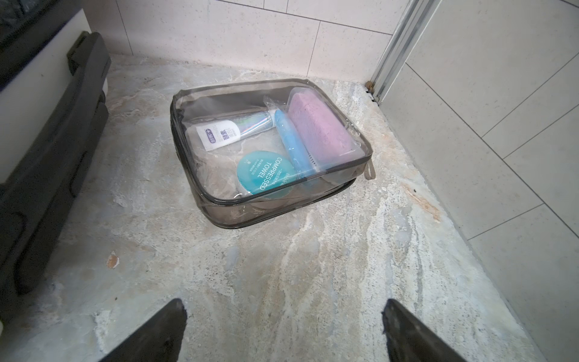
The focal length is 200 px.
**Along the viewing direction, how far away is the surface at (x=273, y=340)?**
I'd say 5.7 in.

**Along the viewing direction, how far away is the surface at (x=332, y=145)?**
I'd say 8.4 in.

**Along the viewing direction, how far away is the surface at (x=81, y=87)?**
I'd say 5.7 in.

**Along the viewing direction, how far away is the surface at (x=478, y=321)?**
I'd say 7.1 in.

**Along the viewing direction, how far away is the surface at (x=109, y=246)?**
I'd say 6.3 in.

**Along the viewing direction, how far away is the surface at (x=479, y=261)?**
I'd say 10.9 in.

